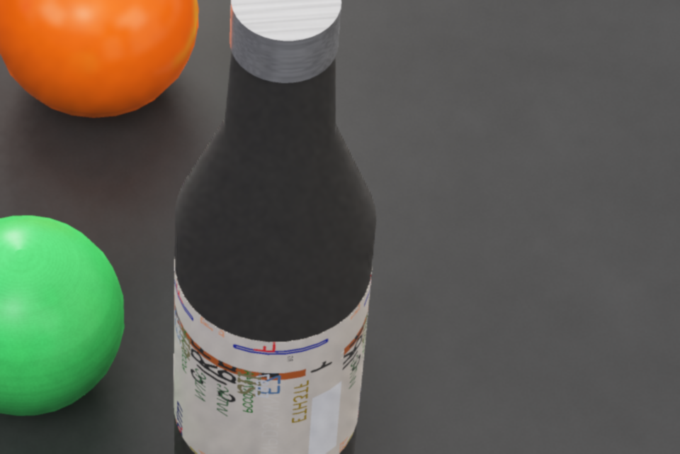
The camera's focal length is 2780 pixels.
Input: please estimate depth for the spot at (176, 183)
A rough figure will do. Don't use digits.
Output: One hundred one centimetres.
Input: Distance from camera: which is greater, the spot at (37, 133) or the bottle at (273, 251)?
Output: The spot at (37, 133).
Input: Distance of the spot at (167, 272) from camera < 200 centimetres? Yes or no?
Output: Yes.
